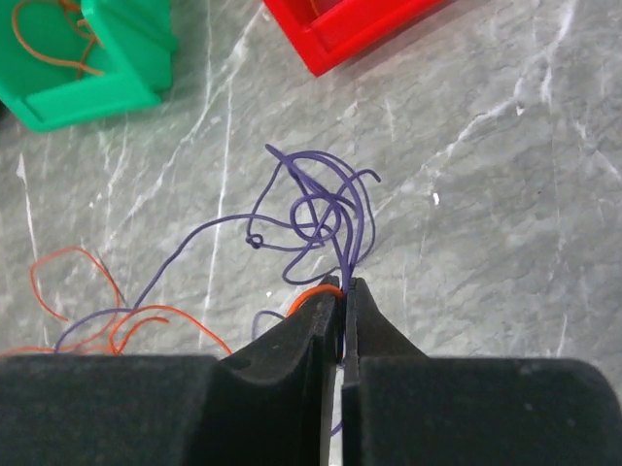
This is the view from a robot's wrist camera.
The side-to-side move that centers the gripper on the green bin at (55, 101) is two hundred eighteen millimetres left.
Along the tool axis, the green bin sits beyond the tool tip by one hundred eighty-eight millimetres.
